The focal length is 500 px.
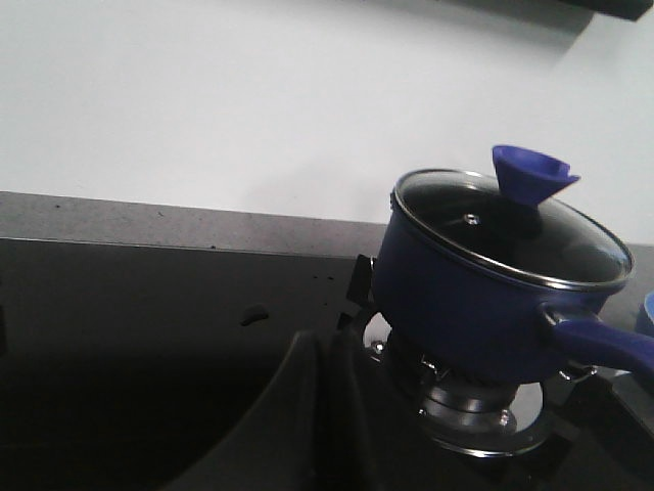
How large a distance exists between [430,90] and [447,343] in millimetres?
351

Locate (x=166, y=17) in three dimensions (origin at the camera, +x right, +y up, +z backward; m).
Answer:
(-0.152, 0.195, -0.479)

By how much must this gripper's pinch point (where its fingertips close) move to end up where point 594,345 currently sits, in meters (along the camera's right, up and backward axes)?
(0.136, -0.028, -0.143)

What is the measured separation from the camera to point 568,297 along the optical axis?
29.3 cm

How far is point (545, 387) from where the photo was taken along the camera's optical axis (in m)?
0.425

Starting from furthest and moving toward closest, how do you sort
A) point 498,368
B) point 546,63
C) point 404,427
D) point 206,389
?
point 546,63 → point 206,389 → point 498,368 → point 404,427

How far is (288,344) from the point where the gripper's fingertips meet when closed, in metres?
0.304

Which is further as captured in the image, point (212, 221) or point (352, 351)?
point (212, 221)

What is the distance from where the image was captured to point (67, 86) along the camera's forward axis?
0.484 m

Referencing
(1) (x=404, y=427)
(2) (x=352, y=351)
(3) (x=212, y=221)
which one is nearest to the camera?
(1) (x=404, y=427)

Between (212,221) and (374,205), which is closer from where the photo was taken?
(212,221)

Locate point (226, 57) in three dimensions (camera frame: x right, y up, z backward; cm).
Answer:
(-10.2, 16.9, -51.0)

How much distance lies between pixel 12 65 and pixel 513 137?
21.92 inches

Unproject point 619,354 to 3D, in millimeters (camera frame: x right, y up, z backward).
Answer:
(140, -62, -244)

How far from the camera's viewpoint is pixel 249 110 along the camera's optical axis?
54.2 cm

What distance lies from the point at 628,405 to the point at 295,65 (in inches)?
17.74

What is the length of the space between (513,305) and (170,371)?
23.7 cm

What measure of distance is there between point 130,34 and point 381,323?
0.355 m

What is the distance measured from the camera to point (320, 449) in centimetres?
9.9

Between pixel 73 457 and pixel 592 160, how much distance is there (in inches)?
27.11

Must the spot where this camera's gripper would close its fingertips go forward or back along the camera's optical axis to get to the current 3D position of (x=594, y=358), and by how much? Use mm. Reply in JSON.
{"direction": "forward", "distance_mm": 143}

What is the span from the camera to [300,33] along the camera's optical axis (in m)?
0.518

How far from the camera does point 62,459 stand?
0.944ft

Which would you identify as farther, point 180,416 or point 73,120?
point 73,120

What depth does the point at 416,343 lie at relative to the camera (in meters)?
0.343

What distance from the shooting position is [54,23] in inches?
17.94

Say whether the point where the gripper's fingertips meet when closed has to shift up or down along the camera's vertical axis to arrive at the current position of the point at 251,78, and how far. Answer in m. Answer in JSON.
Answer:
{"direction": "up", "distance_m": 0.186}
